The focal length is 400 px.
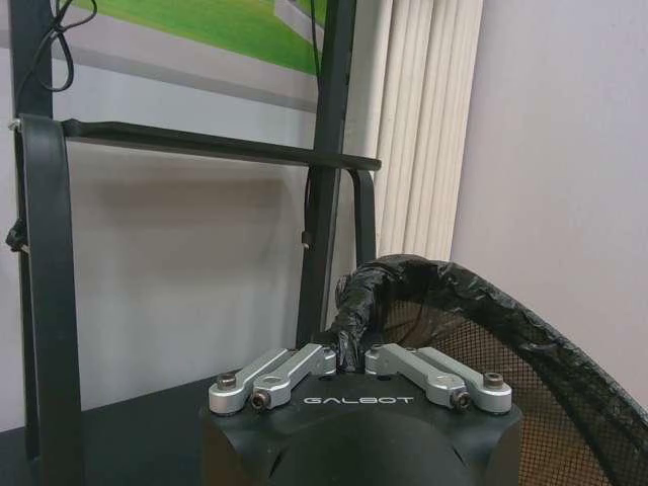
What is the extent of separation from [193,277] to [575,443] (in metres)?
0.735

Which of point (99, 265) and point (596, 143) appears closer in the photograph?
point (99, 265)

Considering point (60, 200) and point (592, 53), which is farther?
point (592, 53)

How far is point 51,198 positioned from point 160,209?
13.12 inches

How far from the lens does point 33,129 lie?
44.2 centimetres

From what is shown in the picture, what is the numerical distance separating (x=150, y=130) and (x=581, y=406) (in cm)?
47.9

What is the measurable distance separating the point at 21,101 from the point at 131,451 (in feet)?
1.755

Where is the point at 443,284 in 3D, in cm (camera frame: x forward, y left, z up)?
(28.4, -8.5, -2.5)

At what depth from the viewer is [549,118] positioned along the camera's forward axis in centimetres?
95.9

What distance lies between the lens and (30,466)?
22.92 inches

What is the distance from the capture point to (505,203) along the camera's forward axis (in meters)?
1.052

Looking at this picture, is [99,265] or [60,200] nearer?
[60,200]

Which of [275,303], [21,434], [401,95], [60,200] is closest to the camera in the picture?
[60,200]

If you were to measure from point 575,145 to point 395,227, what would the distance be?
1.496 ft

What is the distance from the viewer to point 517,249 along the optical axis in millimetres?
1034

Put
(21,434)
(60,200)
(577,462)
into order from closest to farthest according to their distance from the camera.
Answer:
(577,462), (60,200), (21,434)

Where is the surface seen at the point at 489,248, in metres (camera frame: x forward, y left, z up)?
(1.093, -0.452, 0.000)

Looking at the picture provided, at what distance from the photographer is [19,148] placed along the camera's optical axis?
505 mm

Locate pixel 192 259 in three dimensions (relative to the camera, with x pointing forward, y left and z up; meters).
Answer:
(0.835, 0.278, -0.023)

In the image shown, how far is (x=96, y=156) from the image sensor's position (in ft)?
2.261

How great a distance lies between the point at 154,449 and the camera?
25.44 inches

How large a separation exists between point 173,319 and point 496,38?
106.2 centimetres

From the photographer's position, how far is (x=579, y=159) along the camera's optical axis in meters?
0.914
